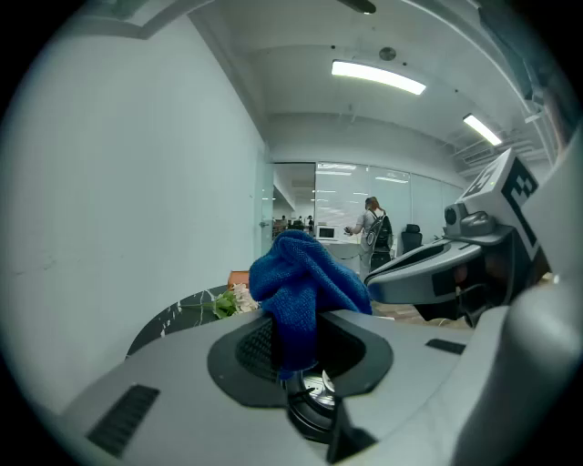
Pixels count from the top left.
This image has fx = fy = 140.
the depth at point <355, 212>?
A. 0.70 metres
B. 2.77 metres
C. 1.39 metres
B.
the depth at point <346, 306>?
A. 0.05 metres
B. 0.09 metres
B.
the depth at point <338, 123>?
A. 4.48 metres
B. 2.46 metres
B.
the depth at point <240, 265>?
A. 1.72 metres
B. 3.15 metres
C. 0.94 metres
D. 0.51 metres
A.
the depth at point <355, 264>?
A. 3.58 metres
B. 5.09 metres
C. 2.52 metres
C.
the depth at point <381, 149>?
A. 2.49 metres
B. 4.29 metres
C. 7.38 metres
A.
